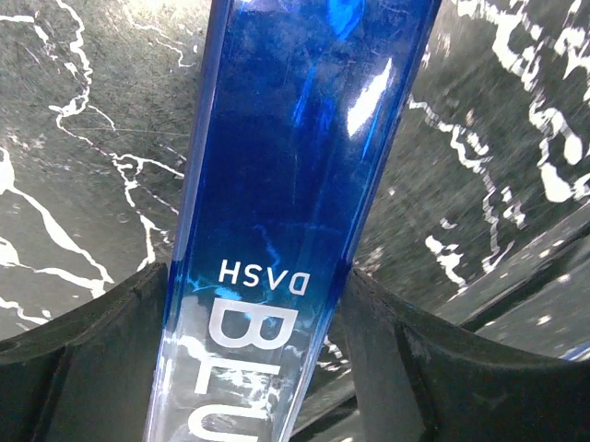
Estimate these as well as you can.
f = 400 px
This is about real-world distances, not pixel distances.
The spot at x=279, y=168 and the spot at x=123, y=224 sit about 3.9 in from each other.
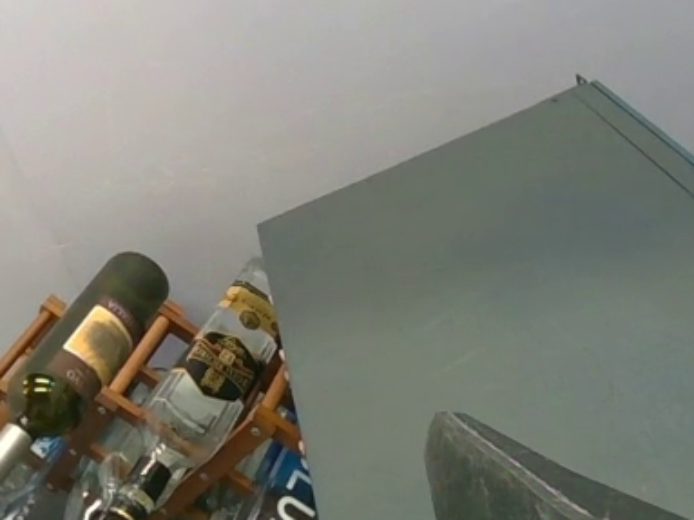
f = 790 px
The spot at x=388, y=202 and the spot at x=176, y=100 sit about 11.0 in from each other.
